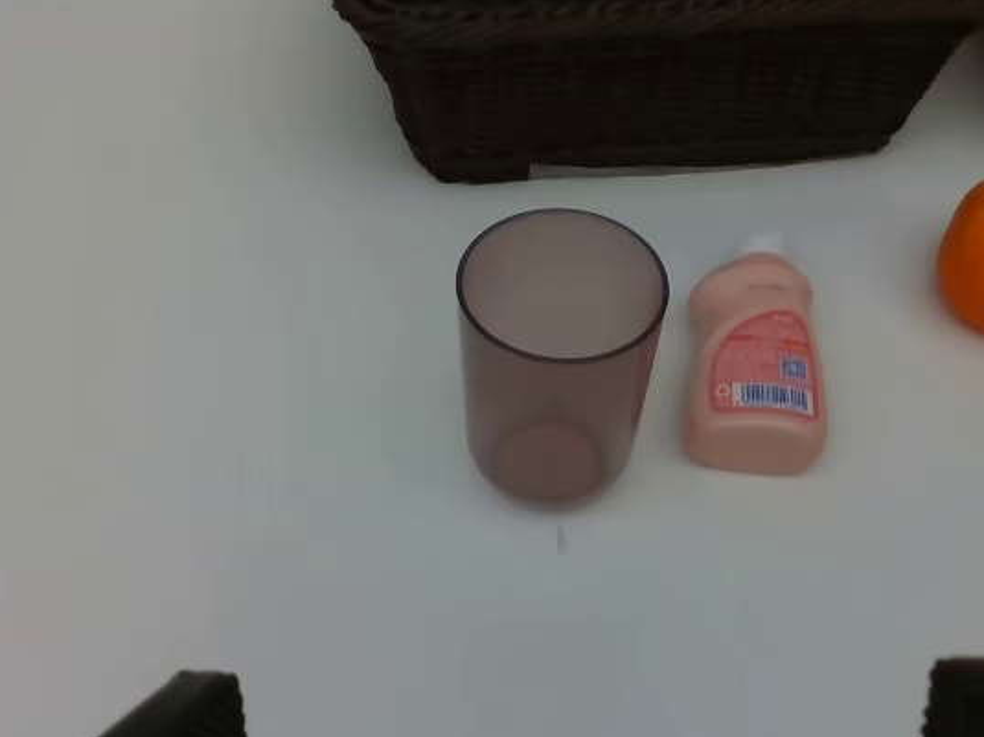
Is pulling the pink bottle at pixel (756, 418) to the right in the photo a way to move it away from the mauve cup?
Yes
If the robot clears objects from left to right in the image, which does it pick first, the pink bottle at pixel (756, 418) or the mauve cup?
The mauve cup
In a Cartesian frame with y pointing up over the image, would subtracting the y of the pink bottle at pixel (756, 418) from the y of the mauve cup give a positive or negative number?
Positive
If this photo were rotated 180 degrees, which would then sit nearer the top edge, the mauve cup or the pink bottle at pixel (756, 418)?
The pink bottle
